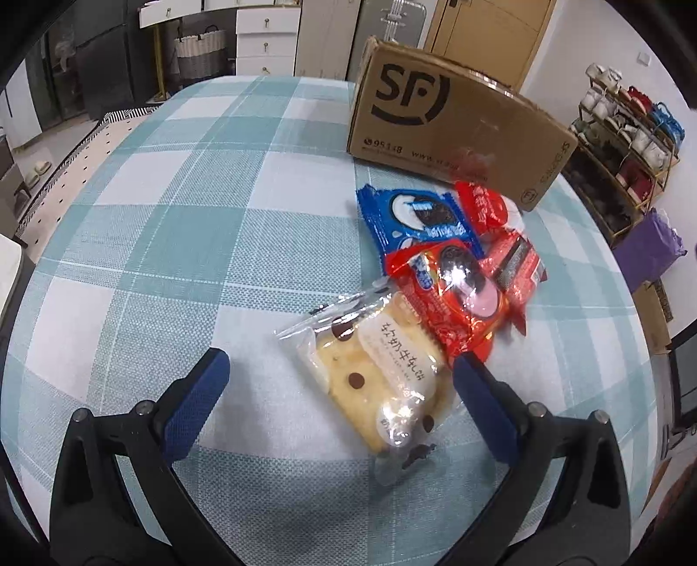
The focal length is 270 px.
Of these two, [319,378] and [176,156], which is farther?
[176,156]

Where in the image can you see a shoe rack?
(627, 143)

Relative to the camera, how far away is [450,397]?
0.346 feet

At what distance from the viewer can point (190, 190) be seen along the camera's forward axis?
0.173 m

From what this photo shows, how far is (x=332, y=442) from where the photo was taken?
0.103m

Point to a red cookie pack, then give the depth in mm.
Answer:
(448,296), 123 mm

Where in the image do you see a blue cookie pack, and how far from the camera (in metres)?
(414, 217), 0.152 metres

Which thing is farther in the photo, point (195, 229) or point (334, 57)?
point (334, 57)

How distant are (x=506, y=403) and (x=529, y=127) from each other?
8.35 inches

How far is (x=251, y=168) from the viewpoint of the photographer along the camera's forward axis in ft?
0.645

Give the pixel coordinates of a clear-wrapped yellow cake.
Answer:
(379, 374)

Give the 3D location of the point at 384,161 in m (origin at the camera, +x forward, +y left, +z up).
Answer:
(0.214, -0.038, 0.096)

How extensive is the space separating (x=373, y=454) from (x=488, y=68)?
100.44 inches

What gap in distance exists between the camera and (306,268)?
15.3 centimetres

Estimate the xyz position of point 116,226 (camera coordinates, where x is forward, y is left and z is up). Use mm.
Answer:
(144, 165, 35)

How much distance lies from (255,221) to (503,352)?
0.595 ft

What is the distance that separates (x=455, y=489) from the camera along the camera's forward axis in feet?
0.305

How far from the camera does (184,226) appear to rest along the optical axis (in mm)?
155

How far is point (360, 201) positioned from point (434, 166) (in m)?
0.087

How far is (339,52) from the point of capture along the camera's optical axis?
112.2 cm

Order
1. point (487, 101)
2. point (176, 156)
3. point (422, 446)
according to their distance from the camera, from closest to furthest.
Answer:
point (422, 446) → point (487, 101) → point (176, 156)
